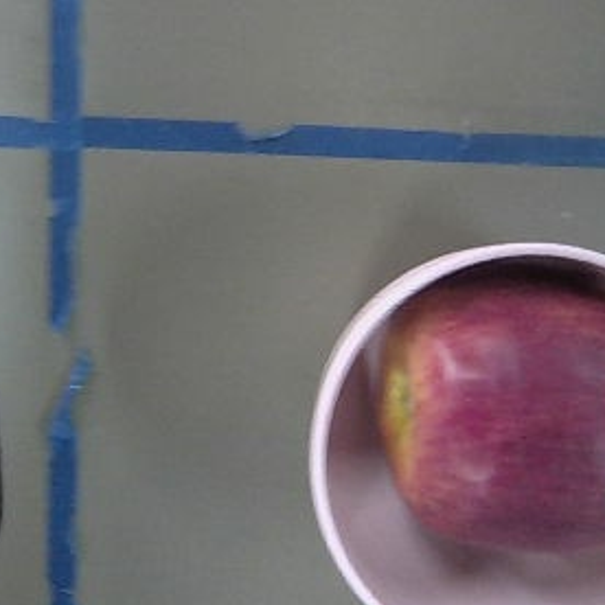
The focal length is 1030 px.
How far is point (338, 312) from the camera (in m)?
0.324
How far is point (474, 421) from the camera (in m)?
0.267
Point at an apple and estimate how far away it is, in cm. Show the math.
Pixel: (505, 364)
Endpoints: (484, 545), (539, 268)
Apparent span = sqrt((539 - 484)^2 + (545 - 268)^2) = 282 px
Real span ≈ 7.8 cm
Depth = focal length * real span / apparent span = 1030 * 7.8 / 282 = 28.5 cm
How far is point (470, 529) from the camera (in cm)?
27.6
